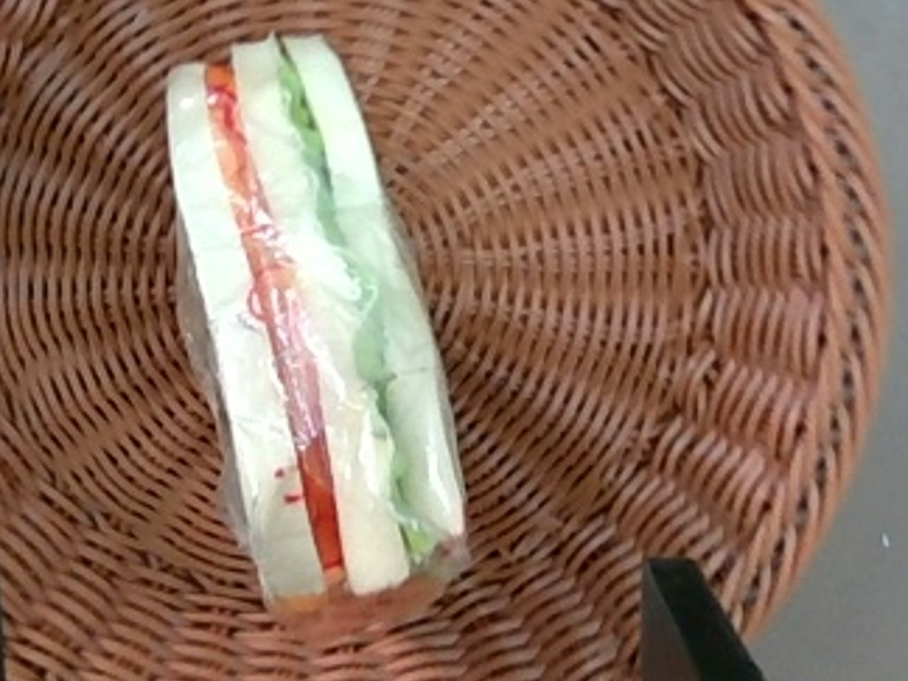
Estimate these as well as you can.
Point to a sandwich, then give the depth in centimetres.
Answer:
(309, 329), 24.4 cm
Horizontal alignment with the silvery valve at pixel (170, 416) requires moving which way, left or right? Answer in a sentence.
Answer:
The camera can't see the silvery valve from here.
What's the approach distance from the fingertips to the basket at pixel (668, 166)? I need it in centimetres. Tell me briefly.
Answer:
Looks like 16.2 cm.
